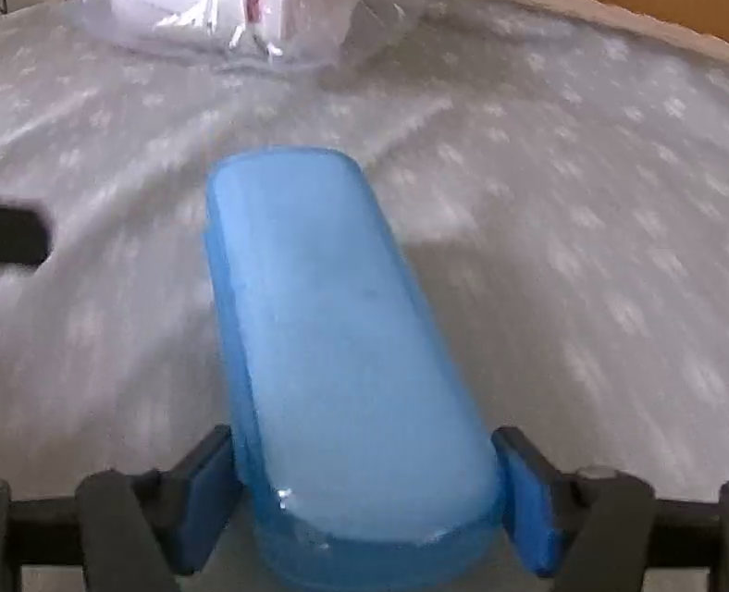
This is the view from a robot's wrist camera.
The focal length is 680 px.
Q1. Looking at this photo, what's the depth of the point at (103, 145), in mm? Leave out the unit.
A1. 294

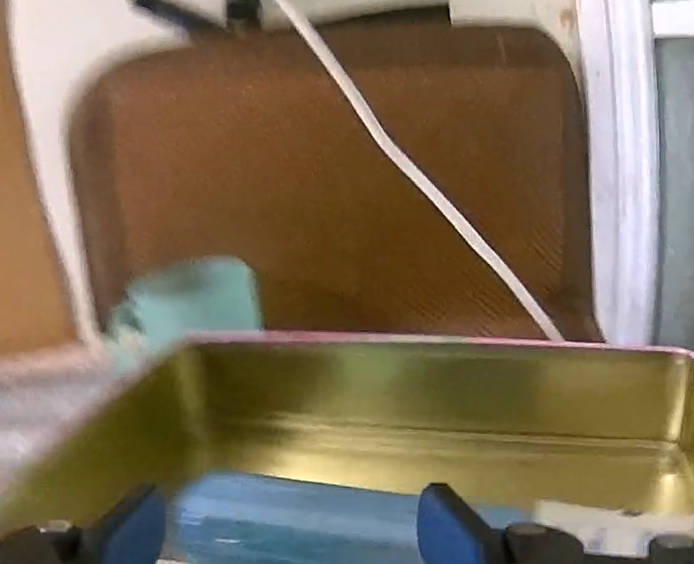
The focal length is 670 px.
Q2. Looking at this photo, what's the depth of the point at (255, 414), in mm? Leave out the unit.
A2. 397

